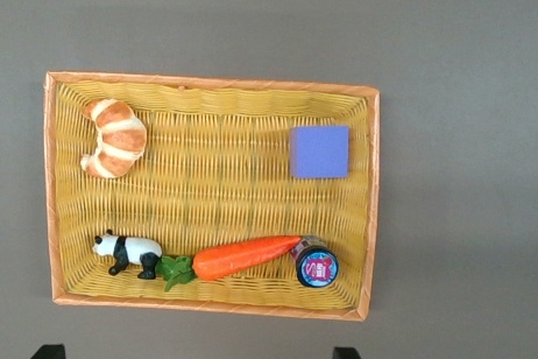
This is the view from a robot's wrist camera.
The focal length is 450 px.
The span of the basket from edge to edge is 27.6 centimetres.
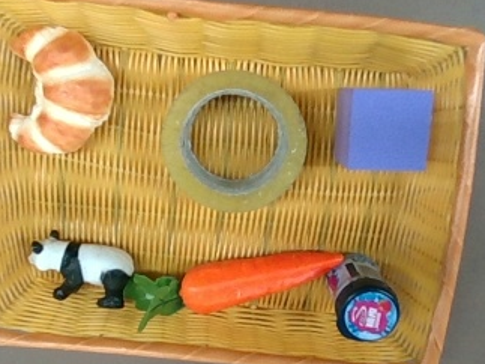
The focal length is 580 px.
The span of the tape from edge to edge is 11.3 centimetres.
